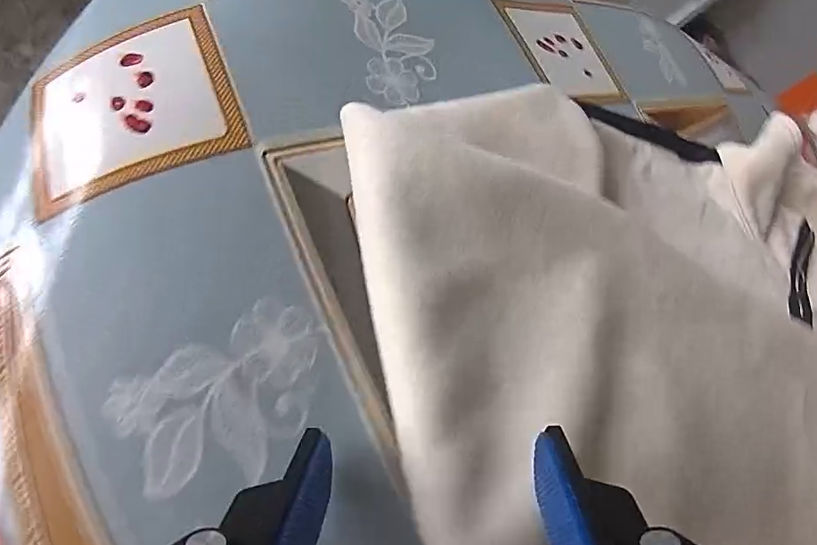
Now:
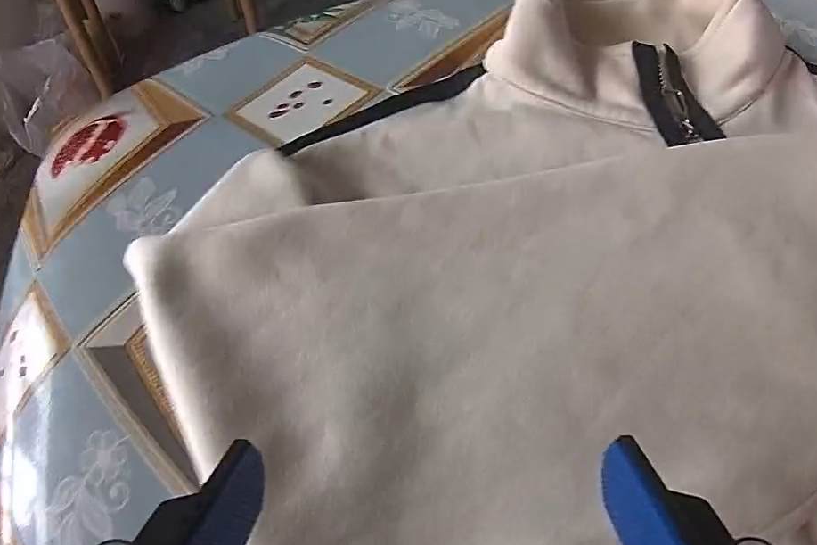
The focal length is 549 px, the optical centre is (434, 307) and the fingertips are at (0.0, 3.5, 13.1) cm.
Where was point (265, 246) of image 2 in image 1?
[578, 219]
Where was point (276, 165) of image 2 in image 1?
[586, 126]
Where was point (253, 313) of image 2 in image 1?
[542, 284]
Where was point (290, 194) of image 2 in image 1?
[592, 167]
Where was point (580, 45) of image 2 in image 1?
[777, 193]
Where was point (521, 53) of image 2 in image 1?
[757, 175]
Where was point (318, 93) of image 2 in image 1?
[580, 55]
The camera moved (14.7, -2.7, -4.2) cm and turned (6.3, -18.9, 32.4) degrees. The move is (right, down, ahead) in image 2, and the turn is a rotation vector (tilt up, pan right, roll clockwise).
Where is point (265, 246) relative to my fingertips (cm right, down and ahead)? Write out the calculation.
In image 1: (578, 219)
Lens distortion: small
Corrected for the turn = (578, 219) rotated by (-6.3, 18.9, -32.4) degrees = (716, 146)
Shift in x = 716 - 265 = 451 px
Pixels from centre = 716 - 434 = 282 px
Depth = (focal length · move right - pixels from centre · move ahead) / shift = (549 · 14.7 - 282 · (-4.2)) / 451 = (8070.3 - (-1184.4)) / 451 = 9254.7 / 451 = 20.5 cm
Right of the camera ≈ -6.5 cm
Down from the camera ≈ -2.4 cm
From the fingertips = (right, down, depth) - fingertips = (-6.5, -2.4, 20.5) - (0.0, 3.5, 13.1) = (-6.5, -5.9, 7.4) cm
If I closed now, would that point be between the fingertips? no
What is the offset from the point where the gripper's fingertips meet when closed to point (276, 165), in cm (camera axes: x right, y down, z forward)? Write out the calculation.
In image 1: (586, 126)
Lens distortion: small
Corrected for the turn = (586, 126) rotated by (-6.3, 18.9, -32.4) degrees = (664, 62)
Shift in x = 664 - 276 = 388 px
Pixels from centre = 664 - 434 = 230 px
Depth = (focal length · move right - pixels from centre · move ahead) / shift = (549 · 14.7 - 230 · (-4.2)) / 388 = (8070.3 - (-966)) / 388 = 9036.3 / 388 = 23.3 cm
Right of the camera ≈ -7.1 cm
Down from the camera ≈ -6.4 cm
From the fingertips = (right, down, depth) - fingertips = (-7.1, -6.4, 23.3) - (0.0, 3.5, 13.1) = (-7.1, -9.9, 10.2) cm
If I closed now, would that point be between the fingertips? no
